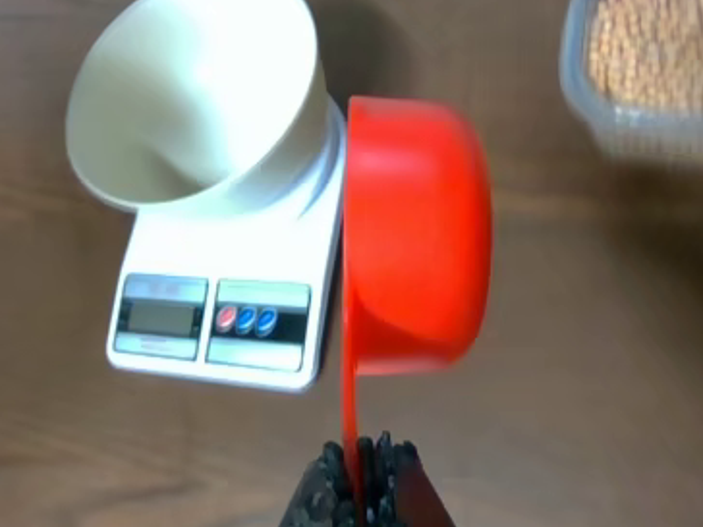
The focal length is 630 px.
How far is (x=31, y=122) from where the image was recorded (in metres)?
0.55

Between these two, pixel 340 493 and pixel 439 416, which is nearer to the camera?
pixel 340 493

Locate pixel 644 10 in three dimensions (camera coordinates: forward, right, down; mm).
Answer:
(349, 161, -139)

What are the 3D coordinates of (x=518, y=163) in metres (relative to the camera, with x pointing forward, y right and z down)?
(0.398, 0.105, -0.063)

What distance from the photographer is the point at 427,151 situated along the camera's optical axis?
11.3 centimetres

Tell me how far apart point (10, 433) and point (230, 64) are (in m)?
0.30

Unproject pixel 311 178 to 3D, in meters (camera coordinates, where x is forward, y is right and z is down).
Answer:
(0.394, -0.025, -0.053)

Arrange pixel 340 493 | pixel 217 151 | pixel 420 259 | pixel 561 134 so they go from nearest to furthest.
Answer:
pixel 340 493
pixel 420 259
pixel 561 134
pixel 217 151

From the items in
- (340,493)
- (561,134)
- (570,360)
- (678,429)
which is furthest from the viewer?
(561,134)

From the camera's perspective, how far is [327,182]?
0.40 meters

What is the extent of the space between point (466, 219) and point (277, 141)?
0.774ft

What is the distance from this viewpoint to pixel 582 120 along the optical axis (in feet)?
1.30

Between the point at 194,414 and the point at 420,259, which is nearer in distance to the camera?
the point at 420,259

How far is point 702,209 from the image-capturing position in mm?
354

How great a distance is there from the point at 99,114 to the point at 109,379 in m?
0.18

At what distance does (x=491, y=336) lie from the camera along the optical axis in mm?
363

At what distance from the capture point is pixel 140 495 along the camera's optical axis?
0.39 meters

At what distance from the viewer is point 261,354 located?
386 millimetres

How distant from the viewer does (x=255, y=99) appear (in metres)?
0.43

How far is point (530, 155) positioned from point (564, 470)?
0.624 feet

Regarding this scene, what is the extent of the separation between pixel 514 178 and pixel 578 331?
4.11 inches

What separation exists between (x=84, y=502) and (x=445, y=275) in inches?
15.17

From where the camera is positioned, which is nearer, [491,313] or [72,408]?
[491,313]
